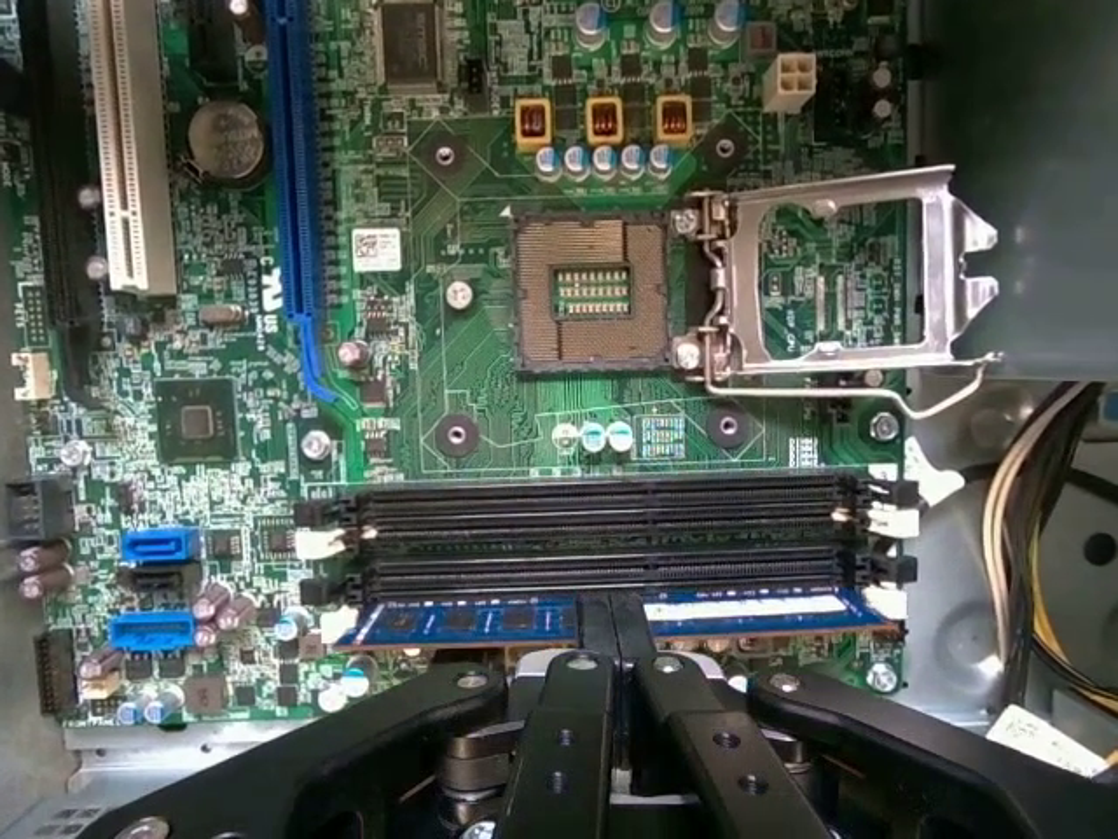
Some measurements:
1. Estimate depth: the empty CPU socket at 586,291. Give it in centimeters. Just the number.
18.7
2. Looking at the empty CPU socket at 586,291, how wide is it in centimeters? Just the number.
3.9
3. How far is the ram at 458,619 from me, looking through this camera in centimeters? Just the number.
17.9
